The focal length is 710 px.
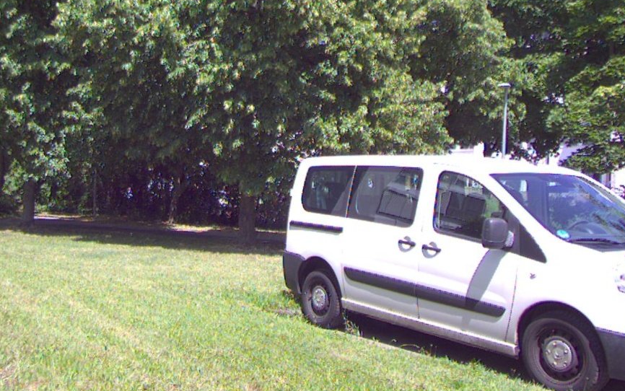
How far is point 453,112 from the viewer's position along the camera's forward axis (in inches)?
995

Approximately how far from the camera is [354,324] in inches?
328

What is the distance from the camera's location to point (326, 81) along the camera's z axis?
16.4 m

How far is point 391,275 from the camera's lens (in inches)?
292

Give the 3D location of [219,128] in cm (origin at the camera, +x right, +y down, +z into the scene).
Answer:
(-195, -136, 1482)

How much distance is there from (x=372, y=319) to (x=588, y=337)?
3.25 meters

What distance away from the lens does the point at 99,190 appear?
114ft

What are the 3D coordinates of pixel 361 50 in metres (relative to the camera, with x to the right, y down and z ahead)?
(0.94, -2.85, 14.98)

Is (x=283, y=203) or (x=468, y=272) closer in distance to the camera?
(x=468, y=272)

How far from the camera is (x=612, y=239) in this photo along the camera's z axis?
6134 millimetres

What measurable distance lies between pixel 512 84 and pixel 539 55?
1.48 metres

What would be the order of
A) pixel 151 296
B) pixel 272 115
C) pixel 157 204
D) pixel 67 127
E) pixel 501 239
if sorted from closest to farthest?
1. pixel 501 239
2. pixel 151 296
3. pixel 272 115
4. pixel 67 127
5. pixel 157 204

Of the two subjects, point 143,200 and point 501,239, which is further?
point 143,200

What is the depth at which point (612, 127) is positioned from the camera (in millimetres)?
21071

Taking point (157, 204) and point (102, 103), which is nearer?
point (102, 103)

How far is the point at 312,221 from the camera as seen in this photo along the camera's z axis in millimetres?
8454

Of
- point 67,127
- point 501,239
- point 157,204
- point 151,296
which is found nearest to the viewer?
point 501,239

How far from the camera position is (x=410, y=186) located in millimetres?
7202

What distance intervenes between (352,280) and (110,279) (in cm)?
296

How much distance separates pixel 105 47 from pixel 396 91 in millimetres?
6726

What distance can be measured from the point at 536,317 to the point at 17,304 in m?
4.29

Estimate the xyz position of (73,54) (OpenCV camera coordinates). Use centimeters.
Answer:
(-629, -361, 1807)

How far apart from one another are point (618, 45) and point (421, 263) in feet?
66.2
